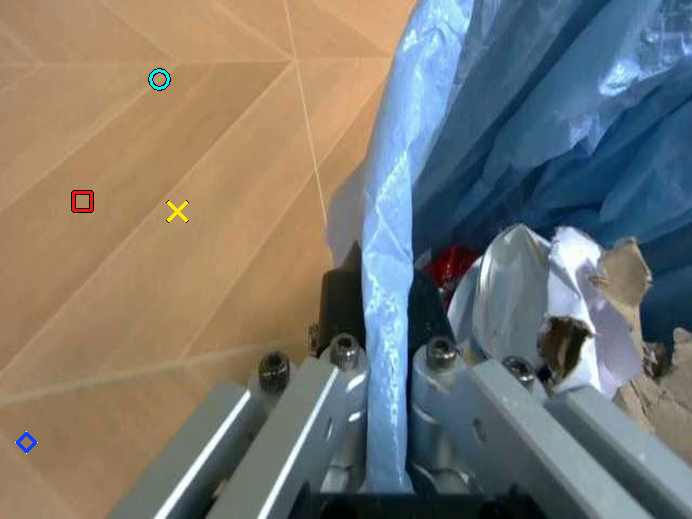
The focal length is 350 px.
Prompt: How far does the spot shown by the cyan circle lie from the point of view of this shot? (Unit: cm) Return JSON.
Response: {"answer_cm": 57.0}

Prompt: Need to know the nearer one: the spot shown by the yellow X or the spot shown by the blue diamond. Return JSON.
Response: {"answer": "spot shown by the blue diamond"}

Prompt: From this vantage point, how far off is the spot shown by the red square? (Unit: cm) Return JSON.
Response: {"answer_cm": 46.8}

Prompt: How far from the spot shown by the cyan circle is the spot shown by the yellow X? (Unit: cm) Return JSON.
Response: {"answer_cm": 20.4}

